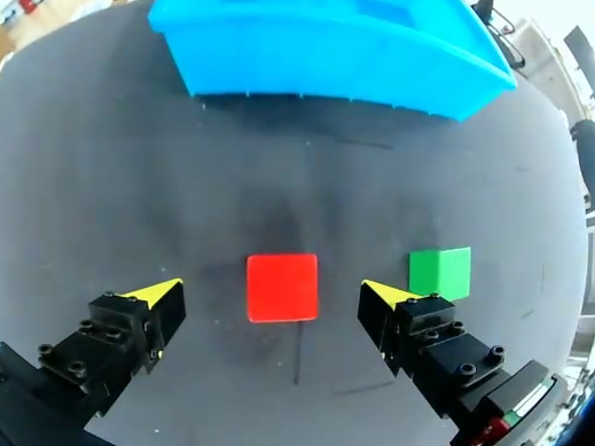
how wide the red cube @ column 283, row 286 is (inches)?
1.2in
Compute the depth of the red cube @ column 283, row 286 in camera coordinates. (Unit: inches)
3.8in
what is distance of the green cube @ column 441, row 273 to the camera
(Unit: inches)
4.0in
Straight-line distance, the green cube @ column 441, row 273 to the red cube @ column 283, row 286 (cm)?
8.6cm
